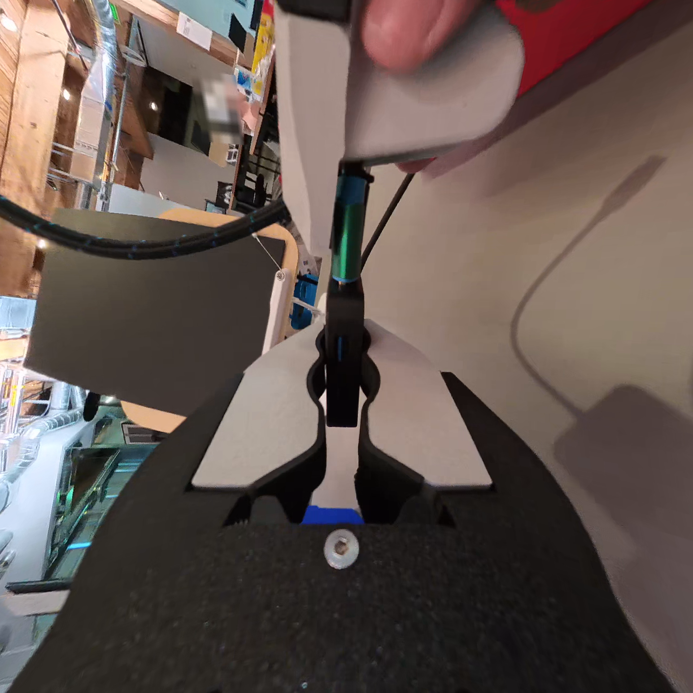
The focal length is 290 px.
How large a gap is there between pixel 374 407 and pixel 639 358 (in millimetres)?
172

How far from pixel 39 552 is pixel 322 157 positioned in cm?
662.1

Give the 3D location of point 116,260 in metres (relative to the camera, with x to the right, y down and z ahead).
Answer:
(-0.367, -0.138, 0.463)

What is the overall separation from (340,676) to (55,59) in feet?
20.751

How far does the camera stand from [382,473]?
0.069 m

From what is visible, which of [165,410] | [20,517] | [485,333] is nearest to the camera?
[485,333]

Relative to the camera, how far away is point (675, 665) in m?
0.132

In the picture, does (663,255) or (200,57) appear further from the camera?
(200,57)

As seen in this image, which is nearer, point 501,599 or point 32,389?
point 501,599

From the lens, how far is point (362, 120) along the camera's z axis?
7.3cm

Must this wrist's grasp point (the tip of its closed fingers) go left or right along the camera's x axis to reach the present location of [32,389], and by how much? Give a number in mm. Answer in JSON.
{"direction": "left", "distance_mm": 4656}

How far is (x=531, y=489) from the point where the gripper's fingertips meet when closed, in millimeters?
99

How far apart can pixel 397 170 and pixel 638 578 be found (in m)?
0.475

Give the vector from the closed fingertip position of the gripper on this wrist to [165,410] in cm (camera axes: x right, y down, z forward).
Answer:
(-27.5, 10.8, 30.1)

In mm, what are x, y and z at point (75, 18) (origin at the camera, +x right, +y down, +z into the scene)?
(-3603, -4356, 3867)

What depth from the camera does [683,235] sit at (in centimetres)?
15.2

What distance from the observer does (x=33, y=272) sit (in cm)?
432.0

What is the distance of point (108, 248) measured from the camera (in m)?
0.096

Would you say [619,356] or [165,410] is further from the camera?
[165,410]

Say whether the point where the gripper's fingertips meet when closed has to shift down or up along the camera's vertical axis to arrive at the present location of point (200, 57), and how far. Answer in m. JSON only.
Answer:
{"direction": "up", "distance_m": 4.877}

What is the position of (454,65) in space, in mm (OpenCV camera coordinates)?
(26, -66, 69)

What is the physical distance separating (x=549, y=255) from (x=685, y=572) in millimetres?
188

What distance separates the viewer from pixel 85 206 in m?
4.256

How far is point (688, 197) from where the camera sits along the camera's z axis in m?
0.152

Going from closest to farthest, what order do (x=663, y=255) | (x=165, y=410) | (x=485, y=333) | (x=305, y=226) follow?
(x=305, y=226) → (x=663, y=255) → (x=485, y=333) → (x=165, y=410)

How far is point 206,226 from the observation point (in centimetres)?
43.4

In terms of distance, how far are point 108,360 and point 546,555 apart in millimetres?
584
